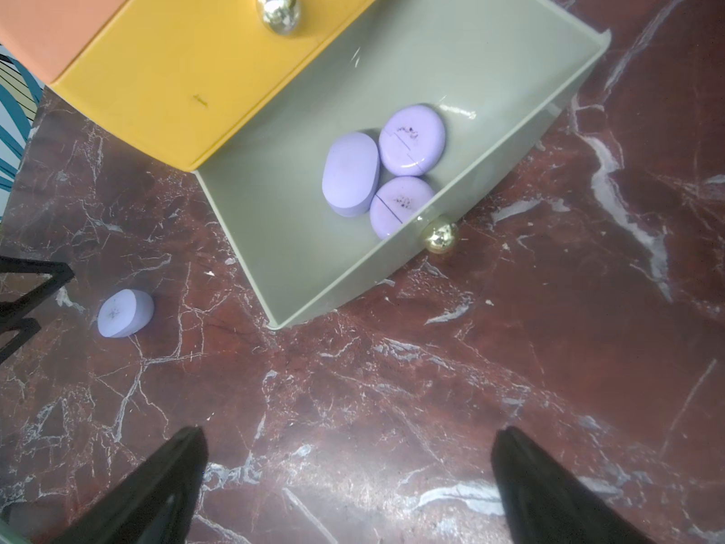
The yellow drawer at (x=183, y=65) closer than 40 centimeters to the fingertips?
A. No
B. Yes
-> B
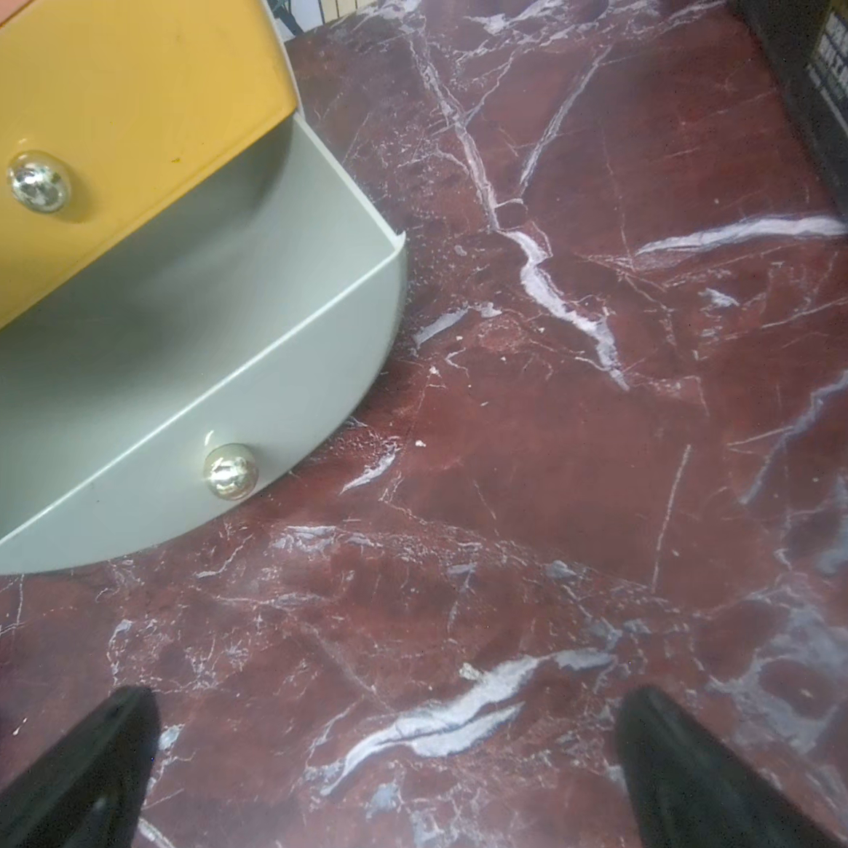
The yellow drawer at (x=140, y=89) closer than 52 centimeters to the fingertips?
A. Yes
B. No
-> A
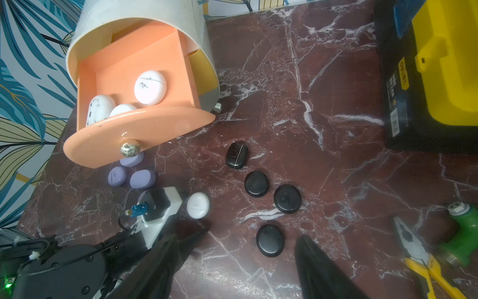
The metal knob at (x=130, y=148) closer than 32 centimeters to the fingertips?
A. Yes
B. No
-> A
